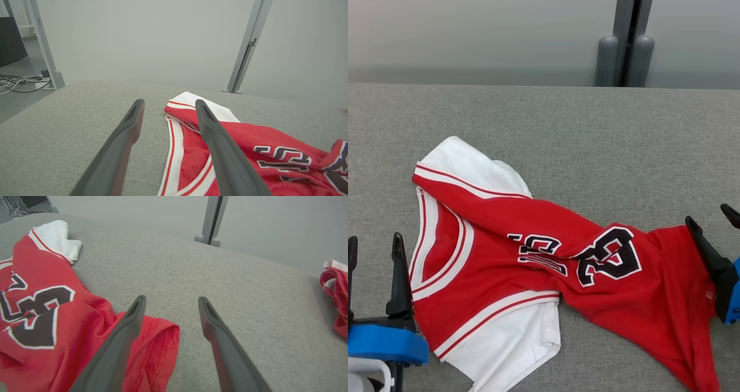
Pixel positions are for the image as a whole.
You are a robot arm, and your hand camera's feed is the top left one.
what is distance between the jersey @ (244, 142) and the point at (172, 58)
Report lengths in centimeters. I get 52.9 cm.
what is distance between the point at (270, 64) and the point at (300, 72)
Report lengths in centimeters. I get 15.7 cm.
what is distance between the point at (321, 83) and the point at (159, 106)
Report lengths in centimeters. I get 84.9 cm.
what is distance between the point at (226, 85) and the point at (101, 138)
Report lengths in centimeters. I get 62.3 cm.
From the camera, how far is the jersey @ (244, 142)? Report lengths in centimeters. Depth: 18.9 cm.
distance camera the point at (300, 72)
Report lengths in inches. About 24.4 in.
